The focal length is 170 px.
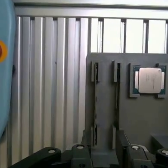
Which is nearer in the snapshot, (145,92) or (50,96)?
(145,92)

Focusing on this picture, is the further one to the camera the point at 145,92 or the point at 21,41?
the point at 21,41

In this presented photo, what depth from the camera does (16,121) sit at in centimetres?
30.7

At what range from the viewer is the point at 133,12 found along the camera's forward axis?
11.67 inches

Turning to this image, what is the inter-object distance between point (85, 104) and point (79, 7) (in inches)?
6.83

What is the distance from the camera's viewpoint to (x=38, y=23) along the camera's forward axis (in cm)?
30.2

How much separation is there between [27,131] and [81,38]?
7.52 inches

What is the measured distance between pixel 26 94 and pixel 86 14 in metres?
0.177

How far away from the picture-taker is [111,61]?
11.51 inches

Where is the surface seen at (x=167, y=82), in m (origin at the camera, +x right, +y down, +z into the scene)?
(0.139, -0.002, 0.277)

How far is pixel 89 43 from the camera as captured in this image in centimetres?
30.1

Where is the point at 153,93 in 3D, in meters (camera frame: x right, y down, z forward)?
(0.121, 0.017, 0.289)

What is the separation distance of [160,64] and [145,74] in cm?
3.2

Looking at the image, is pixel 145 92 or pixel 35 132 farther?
pixel 35 132

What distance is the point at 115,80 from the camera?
269 mm

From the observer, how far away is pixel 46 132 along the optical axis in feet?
1.002

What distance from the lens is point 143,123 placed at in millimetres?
292

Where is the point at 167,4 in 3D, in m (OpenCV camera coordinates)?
(0.146, -0.138, 0.292)

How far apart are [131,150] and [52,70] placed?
0.231m

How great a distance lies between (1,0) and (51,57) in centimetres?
11.2

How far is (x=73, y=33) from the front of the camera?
0.989 ft
